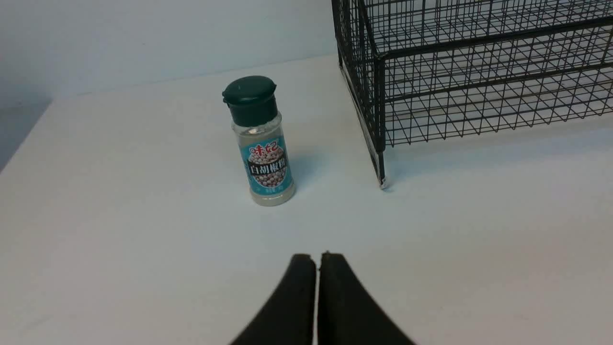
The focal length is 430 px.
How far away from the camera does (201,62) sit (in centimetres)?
56.3

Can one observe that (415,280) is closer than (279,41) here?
Yes

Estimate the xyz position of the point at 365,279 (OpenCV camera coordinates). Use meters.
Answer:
(0.038, 0.069, 0.293)

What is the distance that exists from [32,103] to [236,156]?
12.96 inches

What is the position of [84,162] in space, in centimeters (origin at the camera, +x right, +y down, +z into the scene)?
(-22.9, -1.6, 44.4)

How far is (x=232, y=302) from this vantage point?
0.956 ft

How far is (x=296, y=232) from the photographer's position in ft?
1.101

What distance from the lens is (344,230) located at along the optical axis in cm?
33.0

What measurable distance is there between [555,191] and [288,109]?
27.4 centimetres

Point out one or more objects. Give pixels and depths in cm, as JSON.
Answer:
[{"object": "bottle", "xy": [260, 141], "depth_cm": 32.1}]

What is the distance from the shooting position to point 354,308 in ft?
0.277

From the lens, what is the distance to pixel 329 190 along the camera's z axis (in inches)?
14.54

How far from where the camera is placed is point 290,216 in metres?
0.350

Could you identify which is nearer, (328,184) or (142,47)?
(328,184)

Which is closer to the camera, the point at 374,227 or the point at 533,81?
the point at 374,227

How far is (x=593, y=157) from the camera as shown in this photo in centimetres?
36.5

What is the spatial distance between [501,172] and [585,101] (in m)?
0.121

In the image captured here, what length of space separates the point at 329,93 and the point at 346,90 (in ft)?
0.065
